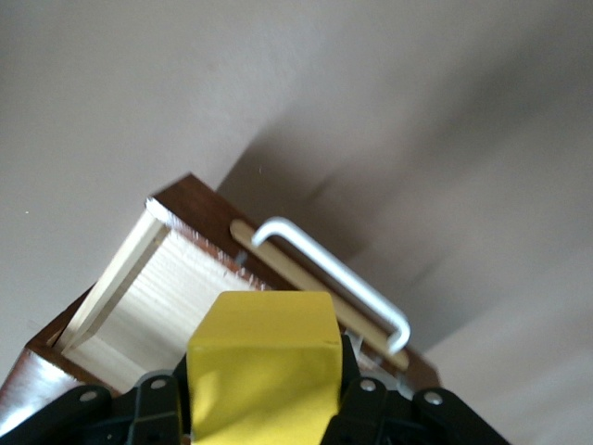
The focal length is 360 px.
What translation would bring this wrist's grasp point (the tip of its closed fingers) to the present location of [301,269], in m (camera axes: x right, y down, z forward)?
(0.013, -0.020, 0.150)

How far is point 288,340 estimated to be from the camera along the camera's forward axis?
0.393 ft

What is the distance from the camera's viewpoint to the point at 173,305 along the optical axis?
0.437m

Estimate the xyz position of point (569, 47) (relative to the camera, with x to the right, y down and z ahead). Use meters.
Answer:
(0.247, -0.161, 0.325)

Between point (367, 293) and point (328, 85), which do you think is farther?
point (328, 85)

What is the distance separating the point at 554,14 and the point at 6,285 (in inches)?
31.78

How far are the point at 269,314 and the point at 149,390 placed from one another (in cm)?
4.8

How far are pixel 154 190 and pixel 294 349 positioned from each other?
394 mm

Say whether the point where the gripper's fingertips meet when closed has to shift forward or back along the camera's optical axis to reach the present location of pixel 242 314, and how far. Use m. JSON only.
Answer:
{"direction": "back", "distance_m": 0.025}

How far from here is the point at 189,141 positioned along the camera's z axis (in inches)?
16.70

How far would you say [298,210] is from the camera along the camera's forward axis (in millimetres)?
438

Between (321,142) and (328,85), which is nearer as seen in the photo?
(328,85)

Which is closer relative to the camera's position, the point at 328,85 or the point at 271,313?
the point at 271,313

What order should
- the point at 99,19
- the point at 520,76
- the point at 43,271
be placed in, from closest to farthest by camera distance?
the point at 520,76
the point at 99,19
the point at 43,271

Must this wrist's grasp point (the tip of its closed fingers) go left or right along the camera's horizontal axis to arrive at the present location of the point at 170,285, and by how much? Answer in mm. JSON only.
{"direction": "left", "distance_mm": 143}

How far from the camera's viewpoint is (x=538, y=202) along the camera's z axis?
0.387m

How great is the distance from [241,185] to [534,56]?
32.8 centimetres

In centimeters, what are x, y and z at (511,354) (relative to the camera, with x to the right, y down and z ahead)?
(28.6, 17.5, 47.6)

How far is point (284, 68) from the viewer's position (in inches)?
14.68

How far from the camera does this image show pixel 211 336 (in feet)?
0.396

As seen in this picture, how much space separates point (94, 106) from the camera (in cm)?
42.6

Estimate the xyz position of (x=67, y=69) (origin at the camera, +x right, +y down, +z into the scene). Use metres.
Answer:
(-0.269, -0.179, 0.413)

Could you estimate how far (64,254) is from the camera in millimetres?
530

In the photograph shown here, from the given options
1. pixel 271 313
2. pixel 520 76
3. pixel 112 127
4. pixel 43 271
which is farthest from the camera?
pixel 43 271

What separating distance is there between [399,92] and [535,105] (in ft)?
0.431

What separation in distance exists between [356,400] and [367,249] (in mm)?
345

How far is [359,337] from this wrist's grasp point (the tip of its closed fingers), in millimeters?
158
